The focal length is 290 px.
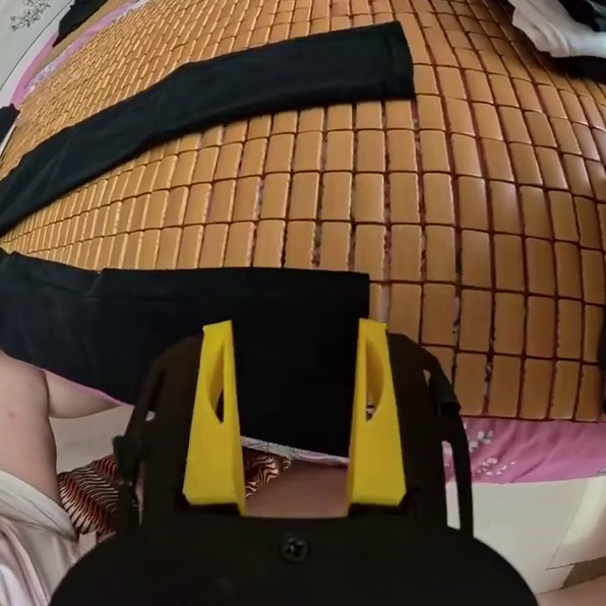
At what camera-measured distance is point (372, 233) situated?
0.644ft

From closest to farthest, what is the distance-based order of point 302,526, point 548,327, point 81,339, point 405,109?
point 302,526, point 548,327, point 405,109, point 81,339

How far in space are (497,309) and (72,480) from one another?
66.6cm

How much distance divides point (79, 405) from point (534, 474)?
2.646 feet

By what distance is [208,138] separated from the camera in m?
0.25

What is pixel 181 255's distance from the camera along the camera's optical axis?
0.24 metres

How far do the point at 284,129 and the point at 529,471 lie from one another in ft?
1.15

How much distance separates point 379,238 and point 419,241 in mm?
28

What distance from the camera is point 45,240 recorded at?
333 millimetres

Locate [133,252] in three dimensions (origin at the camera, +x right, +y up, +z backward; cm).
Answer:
(-17.1, 5.3, -25.8)

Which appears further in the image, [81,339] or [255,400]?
[81,339]

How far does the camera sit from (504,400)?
15.5 centimetres

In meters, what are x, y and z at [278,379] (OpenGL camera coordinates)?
(-0.018, -0.055, -0.199)

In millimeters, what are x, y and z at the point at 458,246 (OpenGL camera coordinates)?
(107, 40, -179)

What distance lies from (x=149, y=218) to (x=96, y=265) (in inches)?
3.78

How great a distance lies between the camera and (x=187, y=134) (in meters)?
0.26

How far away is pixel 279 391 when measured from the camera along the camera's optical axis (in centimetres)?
19.8

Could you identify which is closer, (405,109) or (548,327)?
(548,327)

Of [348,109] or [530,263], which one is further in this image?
[348,109]

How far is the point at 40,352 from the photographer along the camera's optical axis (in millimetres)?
299

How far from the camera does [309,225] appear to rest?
20.9cm

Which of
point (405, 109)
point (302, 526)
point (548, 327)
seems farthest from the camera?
point (405, 109)

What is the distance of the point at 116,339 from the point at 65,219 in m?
0.24
